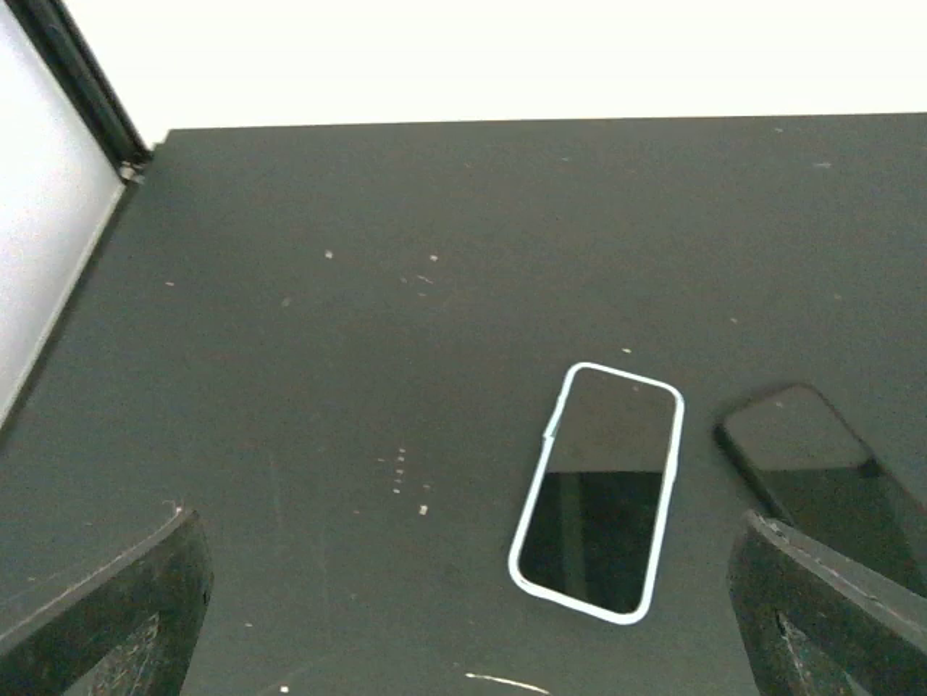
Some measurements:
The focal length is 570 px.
Locate a phone case with one point.
(623,376)
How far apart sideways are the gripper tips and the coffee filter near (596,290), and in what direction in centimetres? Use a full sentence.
I can't answer that: there isn't a coffee filter in the photo.
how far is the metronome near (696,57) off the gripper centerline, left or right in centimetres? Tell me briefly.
I can't spot any metronome.
